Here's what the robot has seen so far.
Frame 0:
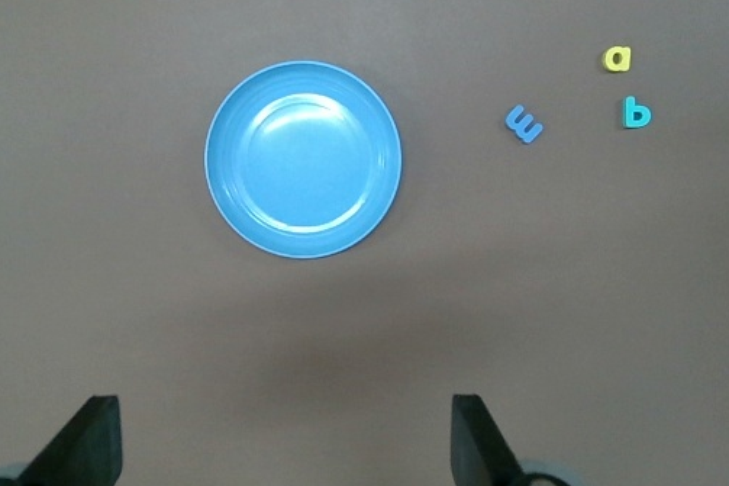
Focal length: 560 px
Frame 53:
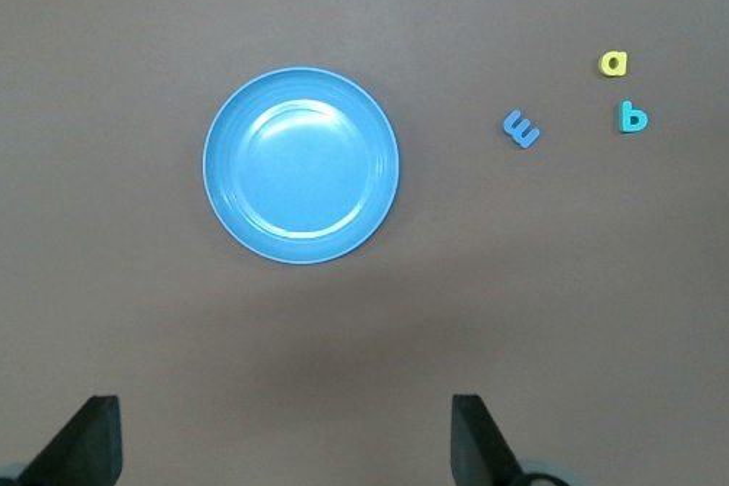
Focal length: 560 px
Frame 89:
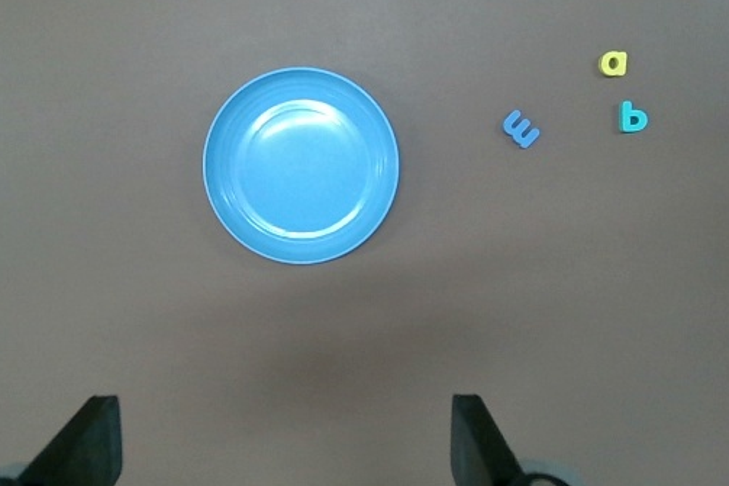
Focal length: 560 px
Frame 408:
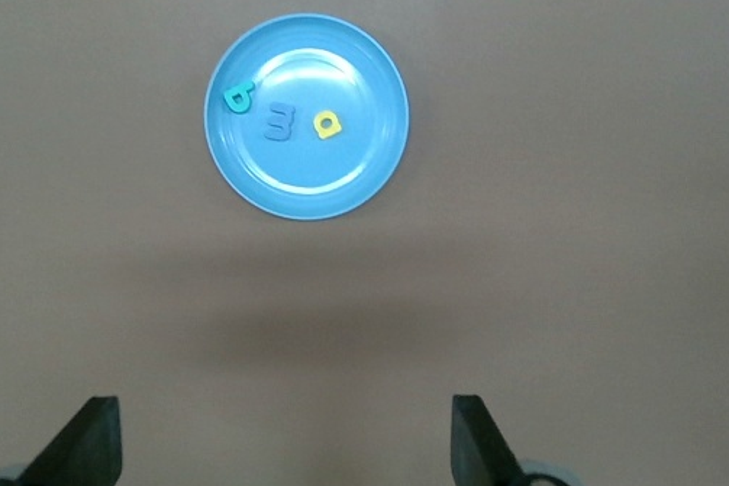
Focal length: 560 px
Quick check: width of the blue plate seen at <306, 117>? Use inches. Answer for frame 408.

7.8 inches

